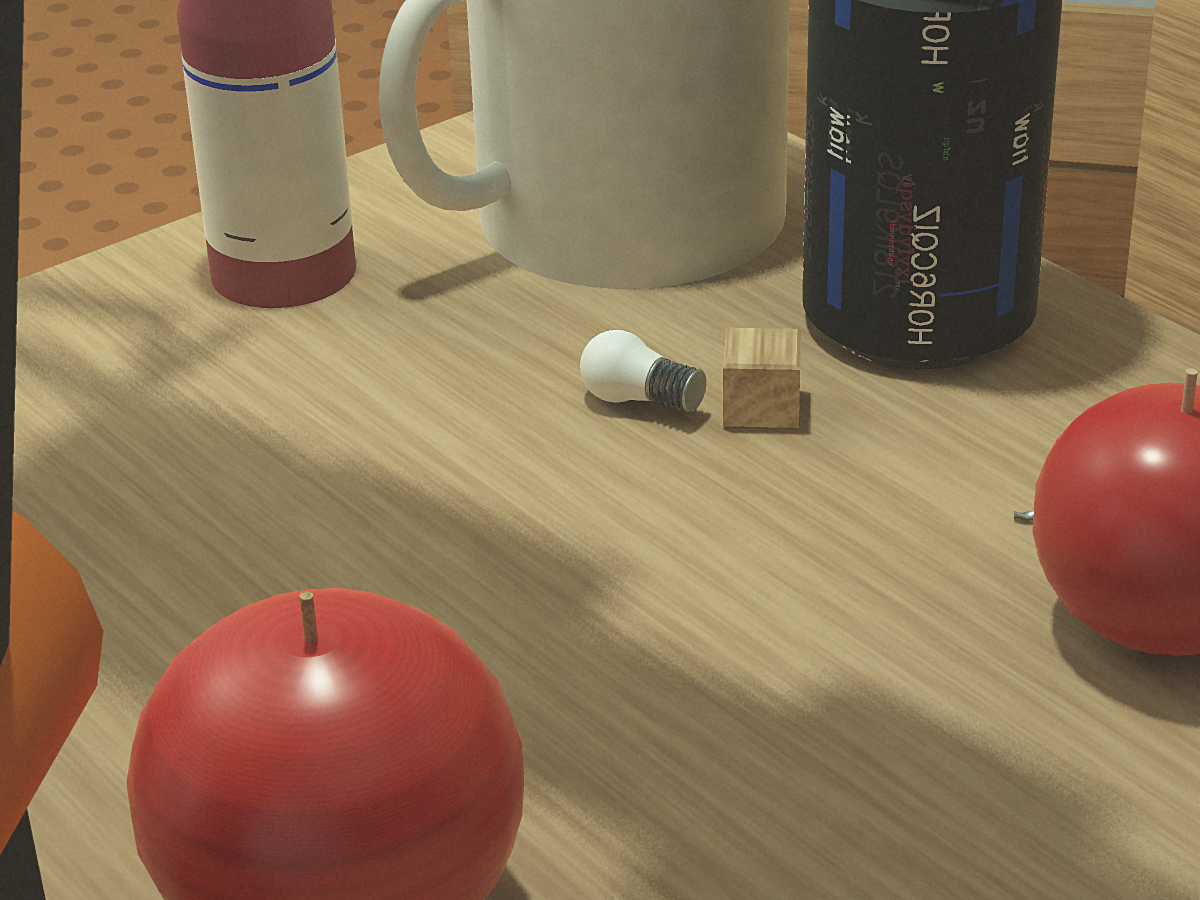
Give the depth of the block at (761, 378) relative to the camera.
64.4cm

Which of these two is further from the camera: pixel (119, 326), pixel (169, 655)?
pixel (119, 326)

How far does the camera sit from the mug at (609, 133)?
68.8cm

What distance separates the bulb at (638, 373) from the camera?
65.2cm

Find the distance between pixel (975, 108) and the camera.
62.6cm

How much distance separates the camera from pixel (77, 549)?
61.6cm

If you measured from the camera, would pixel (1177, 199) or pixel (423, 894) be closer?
pixel (423, 894)

